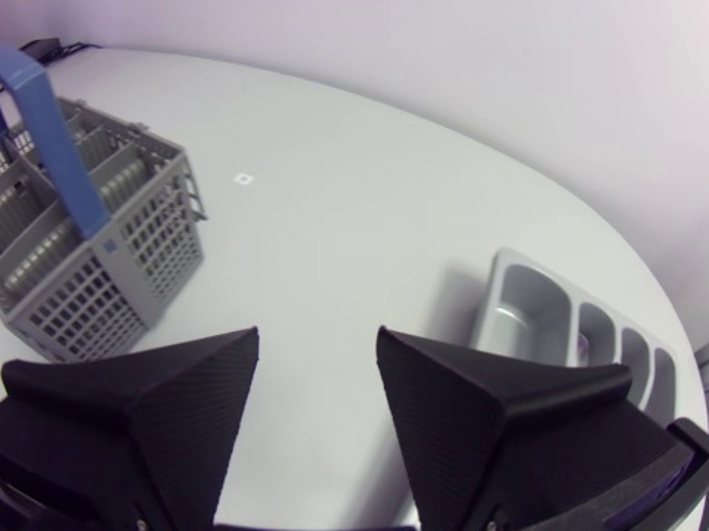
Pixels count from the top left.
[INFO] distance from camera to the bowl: No bowl in this image.
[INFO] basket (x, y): (77,221)
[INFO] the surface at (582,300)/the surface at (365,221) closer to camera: The surface at (582,300).
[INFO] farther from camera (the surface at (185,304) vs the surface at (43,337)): The surface at (185,304).
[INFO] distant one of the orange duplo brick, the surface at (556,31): Orange duplo brick not found.
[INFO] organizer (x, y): (572,332)
